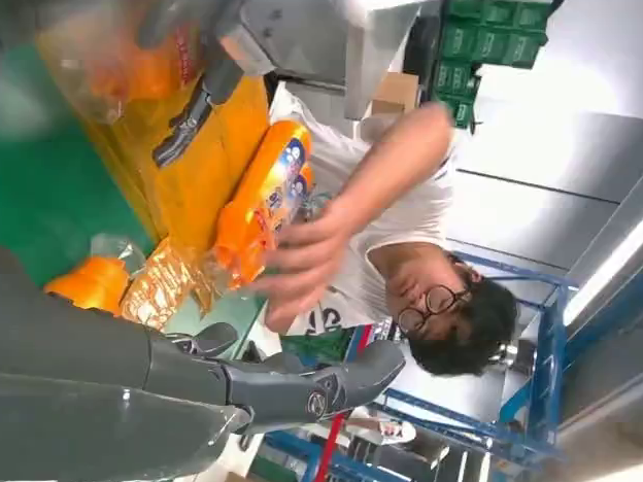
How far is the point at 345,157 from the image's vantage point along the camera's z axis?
92.6cm

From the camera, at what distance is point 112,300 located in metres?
0.417

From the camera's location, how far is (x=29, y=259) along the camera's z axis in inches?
14.58

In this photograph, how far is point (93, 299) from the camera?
0.396 metres

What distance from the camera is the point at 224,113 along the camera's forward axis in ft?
1.986

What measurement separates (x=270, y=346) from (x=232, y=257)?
1.830 ft

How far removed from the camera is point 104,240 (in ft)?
1.481

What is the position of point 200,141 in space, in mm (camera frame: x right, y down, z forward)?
(-159, -130, 571)

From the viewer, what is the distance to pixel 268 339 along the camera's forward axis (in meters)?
1.102

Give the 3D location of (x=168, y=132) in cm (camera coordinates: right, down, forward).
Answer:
(-17.7, -12.5, 50.2)

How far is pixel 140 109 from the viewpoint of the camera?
44.9 centimetres

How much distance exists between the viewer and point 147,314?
1.818 ft

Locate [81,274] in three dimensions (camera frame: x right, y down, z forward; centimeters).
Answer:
(-22.6, 3.2, 40.3)
